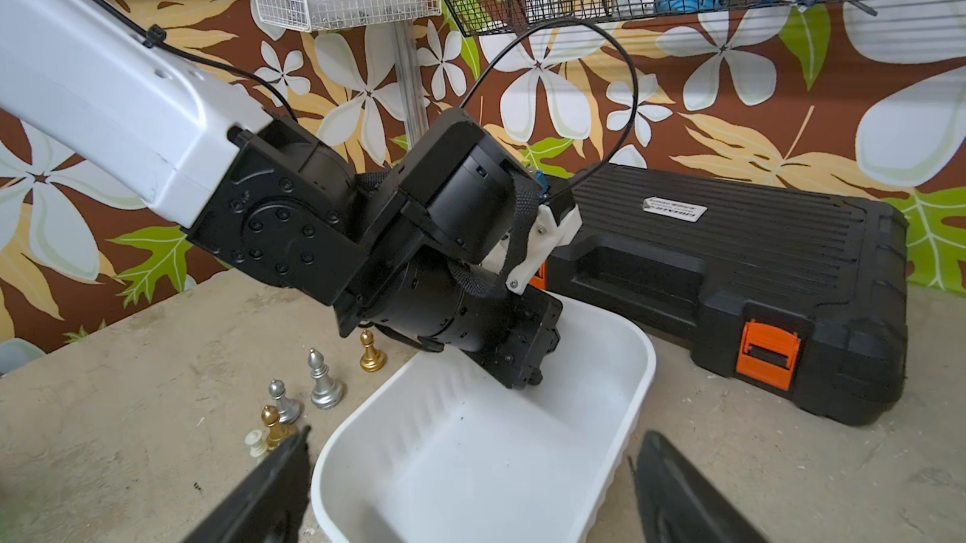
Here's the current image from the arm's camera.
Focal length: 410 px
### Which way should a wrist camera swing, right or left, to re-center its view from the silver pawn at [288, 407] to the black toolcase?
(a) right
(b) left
a

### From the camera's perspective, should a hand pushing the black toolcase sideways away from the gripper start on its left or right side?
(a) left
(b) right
a

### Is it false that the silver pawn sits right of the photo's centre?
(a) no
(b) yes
b

